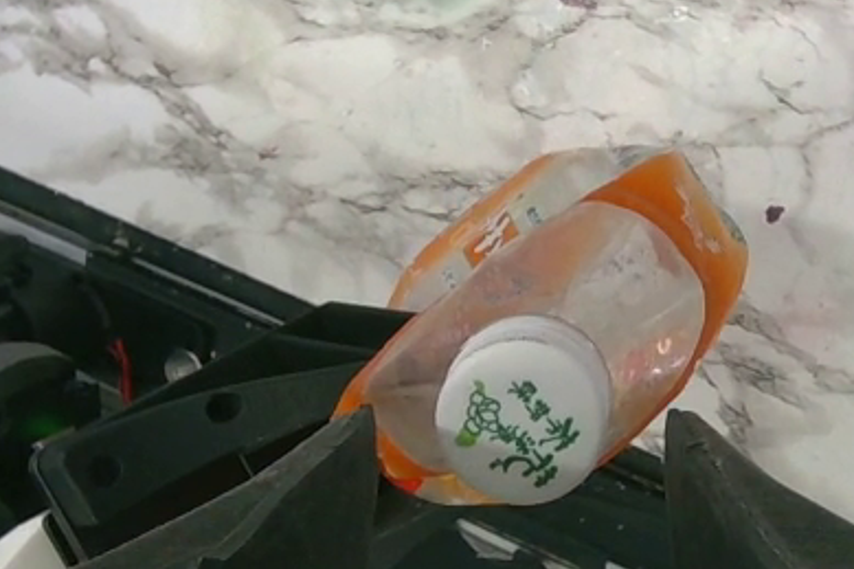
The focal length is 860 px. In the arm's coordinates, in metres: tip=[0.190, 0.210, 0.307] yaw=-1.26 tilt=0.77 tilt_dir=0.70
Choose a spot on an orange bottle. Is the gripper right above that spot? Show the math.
Orange bottle: at (532, 367)
Where the gripper would land: (517, 433)
Offset right in the picture ≈ 0.005 m
Offset up in the picture ≈ 0.012 m
Picture right, in the arm's axes = (cos(yaw), sin(yaw)) = (cos(-1.26), sin(-1.26)) = (0.306, -0.952)
Picture up, in the arm's axes = (-sin(yaw), cos(yaw)) = (0.952, 0.306)
Move = offset right × picture right + offset up × picture up = 0.005 × (0.306, -0.952) + 0.012 × (0.952, 0.306) = (0.013, -0.001) m
Goal = tip + move = (0.190, 0.210) + (0.013, -0.001) = (0.203, 0.209) m
Length of the move = √(0.013² + (-0.001)²) = 0.013 m
Lined up (within 0.02 m)? 0.013 < 0.02, so yes
